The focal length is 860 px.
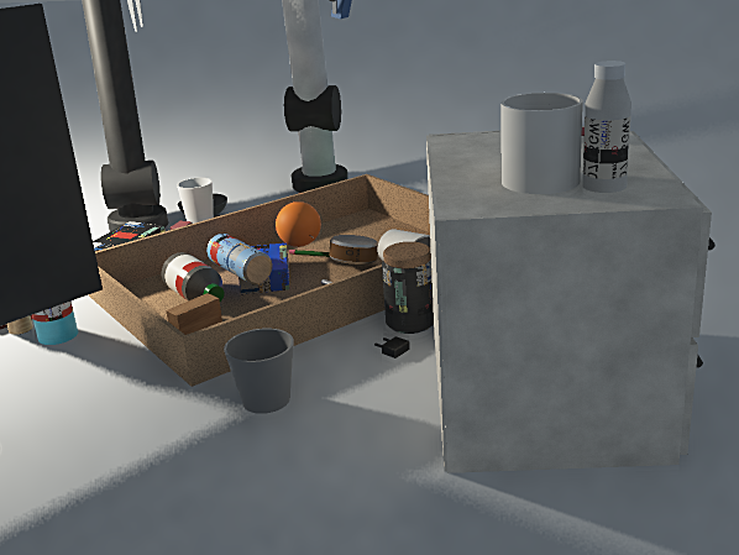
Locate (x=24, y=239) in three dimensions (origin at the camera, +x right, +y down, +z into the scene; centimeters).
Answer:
(-44.2, -4.9, 110.4)

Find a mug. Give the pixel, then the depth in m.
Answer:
[541,142], 0.873 m

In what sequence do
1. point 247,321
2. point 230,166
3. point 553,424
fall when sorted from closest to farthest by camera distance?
point 553,424
point 247,321
point 230,166

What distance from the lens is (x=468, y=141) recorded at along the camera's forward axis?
1.10m

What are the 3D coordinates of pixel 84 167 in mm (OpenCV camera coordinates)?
(-735, -284, 2222)

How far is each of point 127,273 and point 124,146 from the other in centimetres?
31.1

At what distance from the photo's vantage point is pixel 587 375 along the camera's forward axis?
910 millimetres

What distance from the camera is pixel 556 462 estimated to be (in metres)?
0.96

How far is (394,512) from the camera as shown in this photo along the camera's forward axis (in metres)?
0.91

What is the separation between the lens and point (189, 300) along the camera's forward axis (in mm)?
1328

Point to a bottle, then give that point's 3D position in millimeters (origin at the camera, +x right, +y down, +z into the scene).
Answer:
(607,130), at (239, -148, 860)

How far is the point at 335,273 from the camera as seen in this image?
148.8 centimetres

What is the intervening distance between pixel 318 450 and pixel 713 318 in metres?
0.63

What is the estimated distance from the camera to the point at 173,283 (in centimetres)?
140.7

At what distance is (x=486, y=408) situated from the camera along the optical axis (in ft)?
3.06

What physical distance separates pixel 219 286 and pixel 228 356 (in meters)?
0.31

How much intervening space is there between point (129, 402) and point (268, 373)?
0.711 ft

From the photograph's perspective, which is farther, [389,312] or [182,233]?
[182,233]

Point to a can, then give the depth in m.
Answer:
(240, 258), 1.360 m
